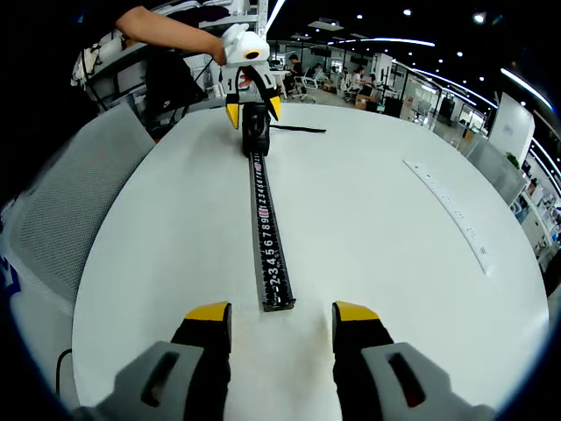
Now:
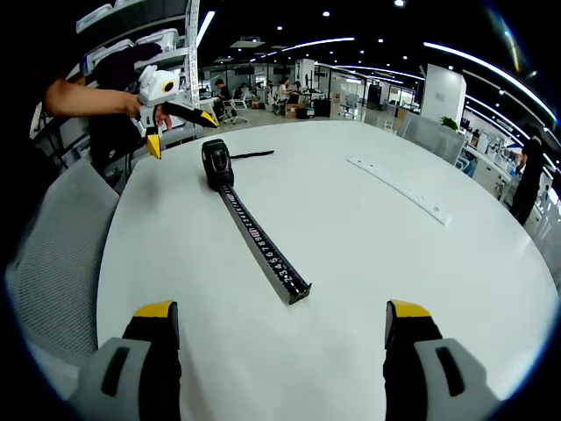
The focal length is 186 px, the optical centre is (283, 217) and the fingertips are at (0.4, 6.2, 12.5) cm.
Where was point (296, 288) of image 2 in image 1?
[279, 296]
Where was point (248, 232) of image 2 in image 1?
[256, 210]
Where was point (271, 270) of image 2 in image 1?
[260, 263]
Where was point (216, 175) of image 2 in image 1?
[250, 140]
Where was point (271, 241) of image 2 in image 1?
[277, 228]
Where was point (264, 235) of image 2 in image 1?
[273, 218]
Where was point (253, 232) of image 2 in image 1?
[263, 212]
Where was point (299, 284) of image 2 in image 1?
[283, 293]
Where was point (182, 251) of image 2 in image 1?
[186, 212]
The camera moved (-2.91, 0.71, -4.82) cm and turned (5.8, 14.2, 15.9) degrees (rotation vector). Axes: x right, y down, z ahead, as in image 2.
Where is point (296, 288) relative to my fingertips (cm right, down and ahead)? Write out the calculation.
Match in image 1: (279, 296)
Lens distortion: small
Without the rotation = (279, 296) rotated by (-5.8, -14.2, -15.9) degrees = (258, 326)
Disparity in x = 258 − 296 = -38 px
Pixels from centre = 258 − 283 = -25 px
Depth = (focal length × move right − pixels from centre × move ahead) ÷ disparity = (186 × (-2.91) − (-25) × (-4.82)) ÷ (-38) = (-541.26 − 120.5) ÷ (-38) = -661.76 ÷ (-38) = 17.4 cm
Right of the camera ≈ 1.3 cm
Down from the camera ≈ 7.0 cm
From the fingertips = (right, down, depth) − fingertips = (1.3, 7.0, 17.4) − (0.4, 6.2, 12.5) = (0.9, 0.8, 4.9) cm
Between the fingers? no
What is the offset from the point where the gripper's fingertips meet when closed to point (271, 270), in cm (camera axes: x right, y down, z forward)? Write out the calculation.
Match in image 1: (260, 263)
Lens distortion: small
Without the rotation = (260, 263) rotated by (-5.8, -14.2, -15.9) degrees = (228, 298)
Disparity in x = 228 − 271 = -43 px
Pixels from centre = 228 − 283 = -55 px
Depth = (focal length × move right − pixels from centre × move ahead) ÷ disparity = (186 × (-2.91) − (-55) × (-4.82)) ÷ (-43) = (-541.26 − 265.1) ÷ (-43) = -806.36 ÷ (-43) = 18.8 cm
Right of the camera ≈ -1.3 cm
Down from the camera ≈ 5.6 cm
From the fingertips = (right, down, depth) − fingertips = (-1.3, 5.6, 18.8) − (0.4, 6.2, 12.5) = (-1.7, -0.6, 6.3) cm
Between the fingers? no
